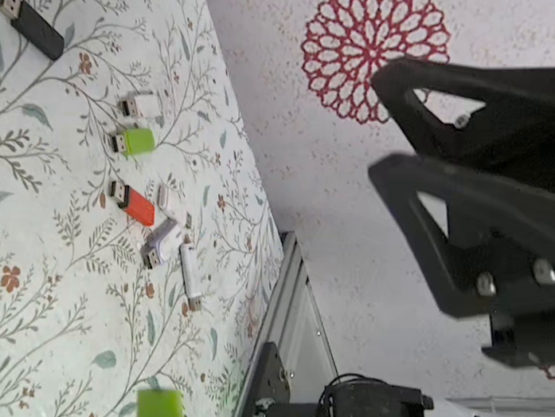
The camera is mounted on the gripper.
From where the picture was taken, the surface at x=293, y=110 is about 76 cm away.
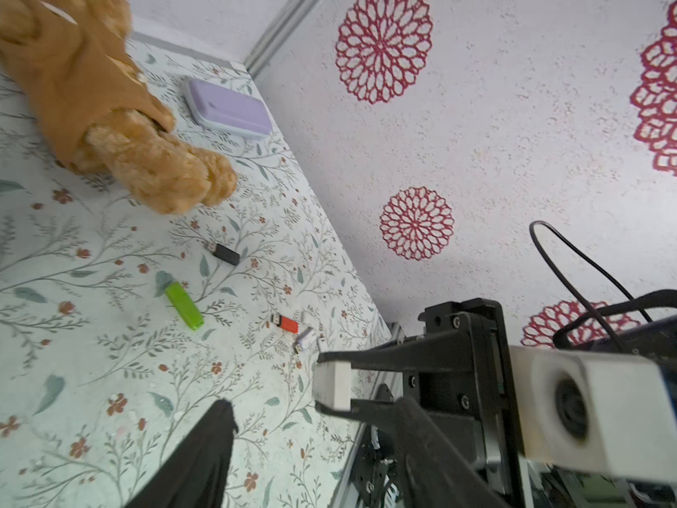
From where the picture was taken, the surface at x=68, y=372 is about 23 cm away.
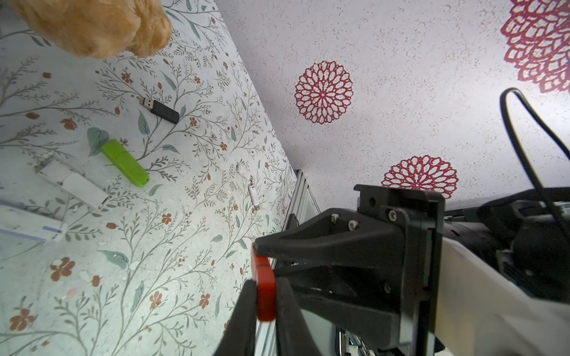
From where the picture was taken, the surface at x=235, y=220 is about 39 cm away.
